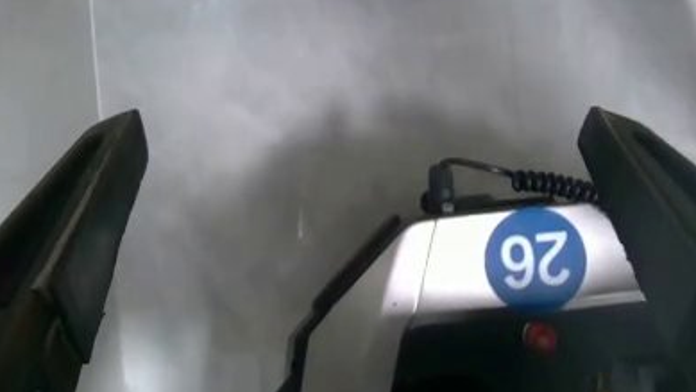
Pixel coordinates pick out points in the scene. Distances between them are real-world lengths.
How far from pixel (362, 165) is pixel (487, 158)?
around 16.7 centimetres
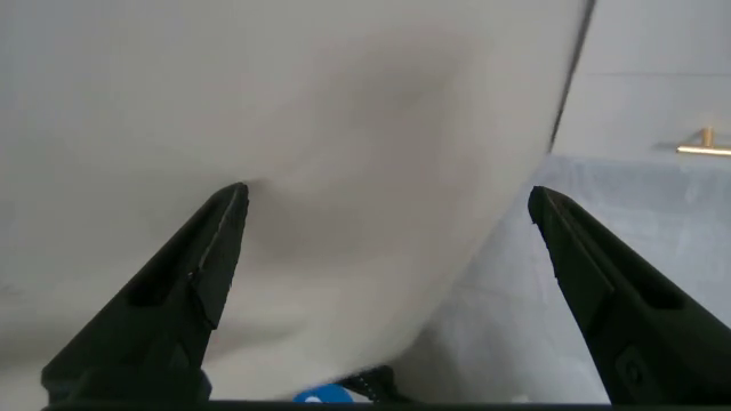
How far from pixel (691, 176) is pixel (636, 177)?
around 7.1 centimetres
